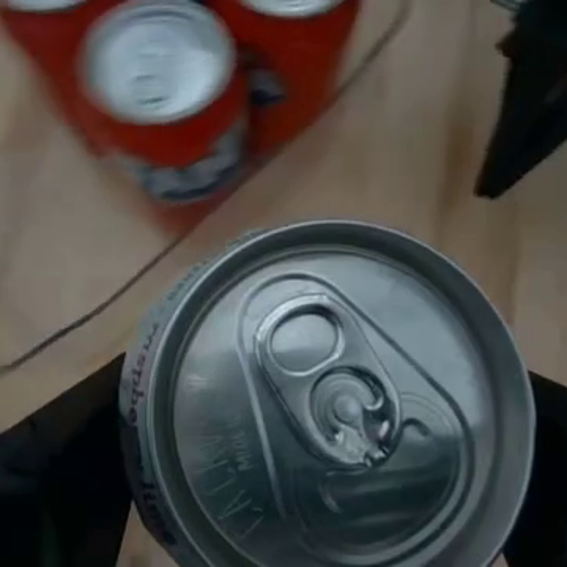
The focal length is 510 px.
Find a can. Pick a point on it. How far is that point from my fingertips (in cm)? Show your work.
Where the fingertips would meet: pixel (288, 377), depth ≈ 11.0 cm
Can: pixel (326, 408), depth ≈ 7.6 cm
Forward = object depth − fingertip depth = 7.6 − 11.0 = -3.4 cm
Right of the fingertips ≈ 0.3 cm
Down from the fingertips ≈ -0.1 cm
Total distance = √(forward² + right² + down²) = √((-3.4)² + 0.3² + (-0.1)²) = 3.4 cm
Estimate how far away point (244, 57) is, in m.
0.197
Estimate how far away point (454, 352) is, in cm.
7.9
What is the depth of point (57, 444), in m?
0.066
